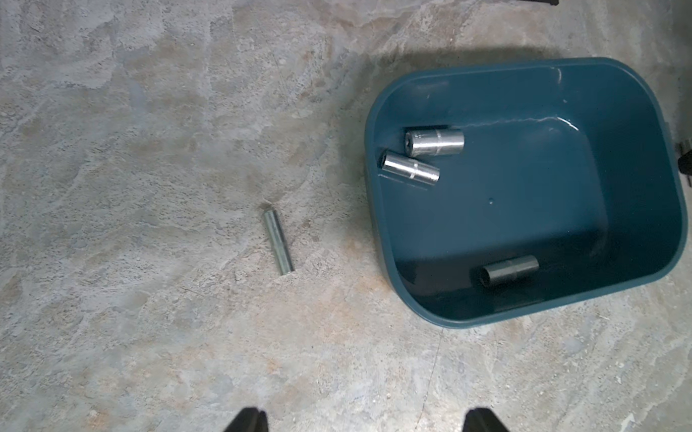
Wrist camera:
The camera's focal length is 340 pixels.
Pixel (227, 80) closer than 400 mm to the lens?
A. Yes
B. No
A

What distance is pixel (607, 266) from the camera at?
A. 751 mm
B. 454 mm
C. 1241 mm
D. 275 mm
D

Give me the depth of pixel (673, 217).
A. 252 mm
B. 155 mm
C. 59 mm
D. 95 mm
A

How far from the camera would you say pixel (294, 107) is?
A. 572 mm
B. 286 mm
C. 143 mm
B

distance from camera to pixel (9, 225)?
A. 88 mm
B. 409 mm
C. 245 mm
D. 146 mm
C

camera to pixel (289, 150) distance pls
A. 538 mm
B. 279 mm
B

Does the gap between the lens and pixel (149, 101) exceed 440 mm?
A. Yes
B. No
B

